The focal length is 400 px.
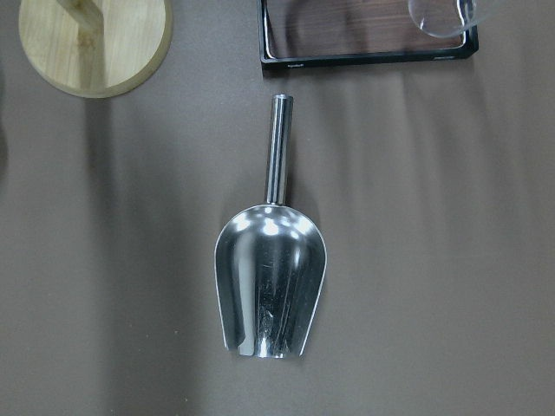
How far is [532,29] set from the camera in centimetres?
40.5

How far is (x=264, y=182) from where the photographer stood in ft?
1.284

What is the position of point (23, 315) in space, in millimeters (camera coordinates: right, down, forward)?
(-242, 103, 380)

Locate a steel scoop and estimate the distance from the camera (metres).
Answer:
(271, 290), 0.360 metres

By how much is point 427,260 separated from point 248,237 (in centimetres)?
17.6

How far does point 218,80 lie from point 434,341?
12.95 inches

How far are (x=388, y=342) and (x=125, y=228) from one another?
27.5 centimetres

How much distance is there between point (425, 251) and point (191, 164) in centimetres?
24.3

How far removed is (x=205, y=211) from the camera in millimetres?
390

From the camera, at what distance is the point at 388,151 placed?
395 mm

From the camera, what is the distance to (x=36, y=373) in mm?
377

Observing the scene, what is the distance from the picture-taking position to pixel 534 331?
0.386 m

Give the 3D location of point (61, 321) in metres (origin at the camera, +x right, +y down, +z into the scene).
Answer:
(-0.207, 0.109, 0.380)

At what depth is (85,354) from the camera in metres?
0.379

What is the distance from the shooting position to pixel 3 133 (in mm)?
391
